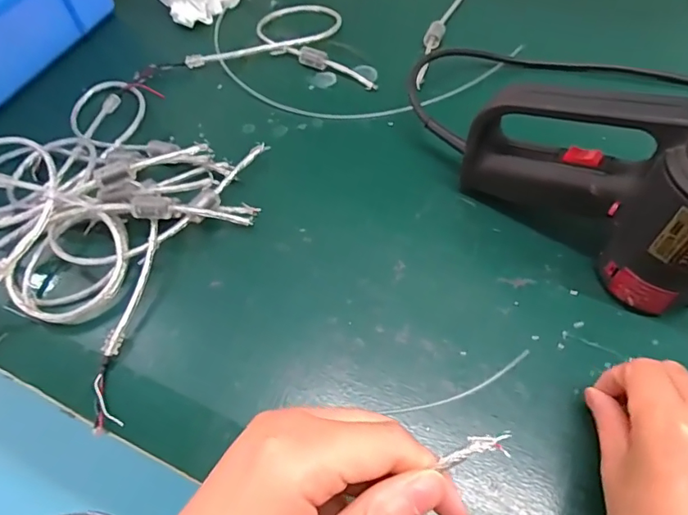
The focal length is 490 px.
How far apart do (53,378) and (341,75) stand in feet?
1.121

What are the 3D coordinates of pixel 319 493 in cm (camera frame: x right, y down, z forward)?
(-0.8, 7.6, 15.4)

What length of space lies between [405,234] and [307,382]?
0.132 metres

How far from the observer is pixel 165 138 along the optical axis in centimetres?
44.0

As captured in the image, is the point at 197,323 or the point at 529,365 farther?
the point at 197,323

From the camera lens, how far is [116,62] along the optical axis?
51.9cm

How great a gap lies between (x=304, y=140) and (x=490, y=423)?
0.898 feet

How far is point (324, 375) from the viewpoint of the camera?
12.29 inches

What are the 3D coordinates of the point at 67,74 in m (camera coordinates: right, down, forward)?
(-0.277, -0.183, 0.506)

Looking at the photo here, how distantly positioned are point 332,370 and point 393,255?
0.313 ft

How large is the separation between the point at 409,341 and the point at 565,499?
12.6 centimetres

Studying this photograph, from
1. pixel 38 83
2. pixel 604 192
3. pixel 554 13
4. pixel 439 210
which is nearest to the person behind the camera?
pixel 604 192

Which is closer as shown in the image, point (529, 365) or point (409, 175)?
point (529, 365)

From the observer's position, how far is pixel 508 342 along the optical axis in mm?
313

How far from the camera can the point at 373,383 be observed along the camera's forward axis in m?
0.306

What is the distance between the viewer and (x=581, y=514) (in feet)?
0.851

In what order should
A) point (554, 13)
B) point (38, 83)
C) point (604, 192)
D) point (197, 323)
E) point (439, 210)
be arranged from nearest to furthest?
point (604, 192) < point (197, 323) < point (439, 210) < point (38, 83) < point (554, 13)

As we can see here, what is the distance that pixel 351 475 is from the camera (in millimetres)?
160

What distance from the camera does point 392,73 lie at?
45.8cm

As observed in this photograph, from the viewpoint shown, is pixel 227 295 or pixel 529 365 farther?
pixel 227 295

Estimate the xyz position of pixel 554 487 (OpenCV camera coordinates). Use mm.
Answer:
(119, 130, 266)

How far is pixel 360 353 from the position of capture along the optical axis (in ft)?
1.044

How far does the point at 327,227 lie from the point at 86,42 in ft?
1.149
